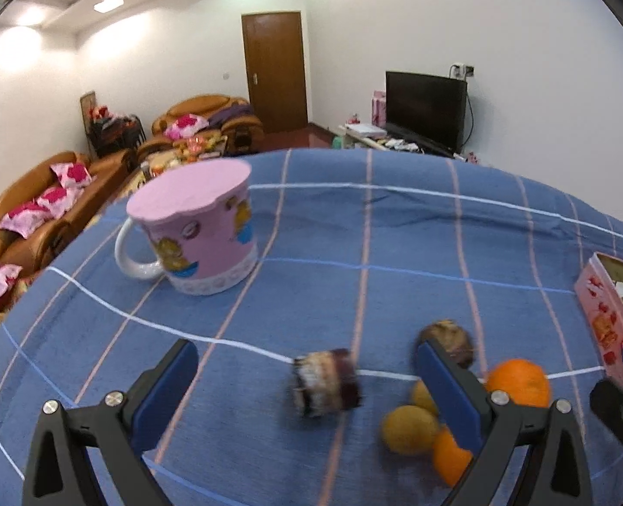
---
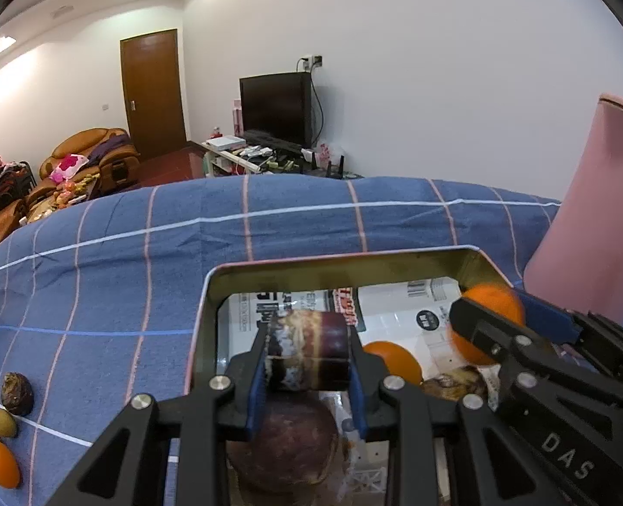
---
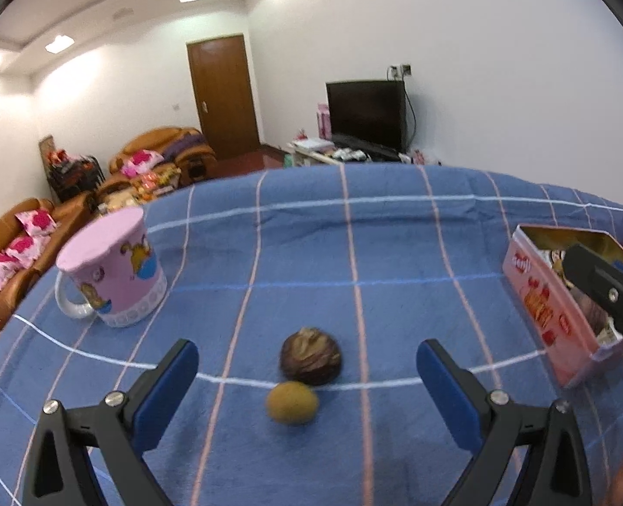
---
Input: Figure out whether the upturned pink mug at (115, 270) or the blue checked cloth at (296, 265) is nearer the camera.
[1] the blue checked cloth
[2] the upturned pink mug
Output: 2
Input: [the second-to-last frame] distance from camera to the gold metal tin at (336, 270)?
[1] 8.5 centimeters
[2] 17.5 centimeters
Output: 2
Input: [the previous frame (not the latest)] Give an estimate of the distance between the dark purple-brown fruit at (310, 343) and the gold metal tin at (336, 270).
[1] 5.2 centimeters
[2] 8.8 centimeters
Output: 2
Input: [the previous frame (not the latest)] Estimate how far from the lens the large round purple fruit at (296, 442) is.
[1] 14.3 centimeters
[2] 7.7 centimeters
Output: 2
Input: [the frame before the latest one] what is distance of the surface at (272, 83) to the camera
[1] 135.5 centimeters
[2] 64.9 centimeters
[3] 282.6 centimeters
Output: 1
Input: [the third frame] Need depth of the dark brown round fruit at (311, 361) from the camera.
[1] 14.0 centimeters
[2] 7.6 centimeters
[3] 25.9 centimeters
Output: 1
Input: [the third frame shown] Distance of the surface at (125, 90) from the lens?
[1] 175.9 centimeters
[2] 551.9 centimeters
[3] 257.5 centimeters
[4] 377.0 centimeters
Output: 3
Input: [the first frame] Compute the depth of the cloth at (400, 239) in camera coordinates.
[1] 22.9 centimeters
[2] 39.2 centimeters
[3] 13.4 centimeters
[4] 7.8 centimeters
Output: 1
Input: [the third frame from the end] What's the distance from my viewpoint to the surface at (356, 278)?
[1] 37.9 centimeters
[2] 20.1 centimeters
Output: 2
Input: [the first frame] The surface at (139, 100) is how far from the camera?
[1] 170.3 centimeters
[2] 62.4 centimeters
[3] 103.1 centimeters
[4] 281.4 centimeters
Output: 4
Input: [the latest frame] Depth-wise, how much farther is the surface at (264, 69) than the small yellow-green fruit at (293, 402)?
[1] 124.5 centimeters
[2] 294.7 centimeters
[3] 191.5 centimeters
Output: 2
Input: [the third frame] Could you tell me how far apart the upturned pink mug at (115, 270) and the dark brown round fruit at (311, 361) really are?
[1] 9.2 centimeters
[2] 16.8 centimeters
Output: 2
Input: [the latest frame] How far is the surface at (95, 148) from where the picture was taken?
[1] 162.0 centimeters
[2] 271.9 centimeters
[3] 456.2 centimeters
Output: 2
